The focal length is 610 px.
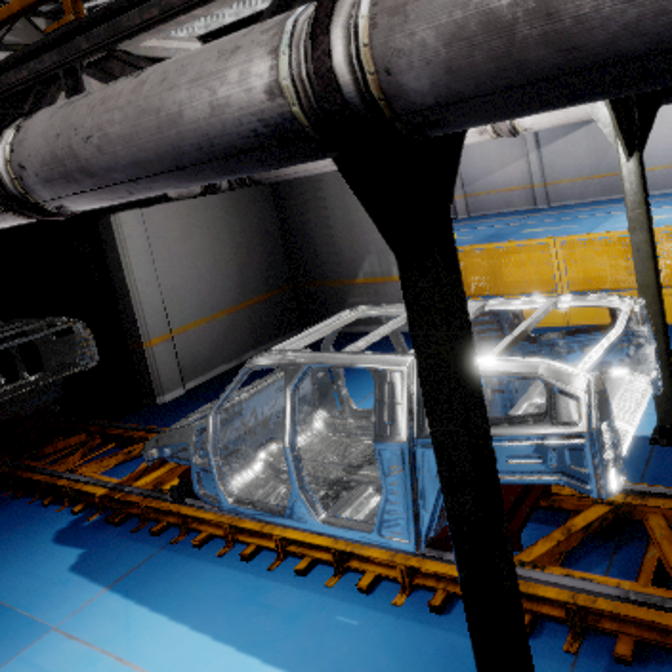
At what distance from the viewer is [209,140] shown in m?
2.08

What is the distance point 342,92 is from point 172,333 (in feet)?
32.1

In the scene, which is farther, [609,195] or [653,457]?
[609,195]

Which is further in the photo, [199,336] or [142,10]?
[199,336]

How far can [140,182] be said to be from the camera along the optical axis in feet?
8.16

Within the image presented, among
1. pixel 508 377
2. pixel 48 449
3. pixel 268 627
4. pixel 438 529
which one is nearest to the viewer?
pixel 508 377

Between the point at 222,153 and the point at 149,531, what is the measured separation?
18.0 feet

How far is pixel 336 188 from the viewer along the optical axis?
11594 millimetres

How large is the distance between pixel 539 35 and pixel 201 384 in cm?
1063

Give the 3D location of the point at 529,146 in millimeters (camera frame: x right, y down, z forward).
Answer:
(8474, -8340, 24850)

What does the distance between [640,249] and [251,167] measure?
14.8ft

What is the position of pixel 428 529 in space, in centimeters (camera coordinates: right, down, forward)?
(66, 127, 438)

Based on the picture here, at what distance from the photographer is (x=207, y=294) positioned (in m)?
11.6

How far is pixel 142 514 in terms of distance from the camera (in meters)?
7.03

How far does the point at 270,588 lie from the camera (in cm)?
546

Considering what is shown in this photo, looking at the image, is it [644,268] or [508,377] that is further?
[644,268]

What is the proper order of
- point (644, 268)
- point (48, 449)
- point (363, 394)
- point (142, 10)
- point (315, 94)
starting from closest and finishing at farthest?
point (315, 94)
point (142, 10)
point (644, 268)
point (363, 394)
point (48, 449)

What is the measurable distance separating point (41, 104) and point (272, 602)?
13.0ft

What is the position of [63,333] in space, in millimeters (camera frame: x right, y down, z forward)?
(-4945, -204, 12231)

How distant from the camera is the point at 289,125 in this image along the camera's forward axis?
186 cm

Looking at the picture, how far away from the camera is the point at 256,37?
1852 mm

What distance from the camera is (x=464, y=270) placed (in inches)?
422

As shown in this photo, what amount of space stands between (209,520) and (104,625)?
1.25 meters
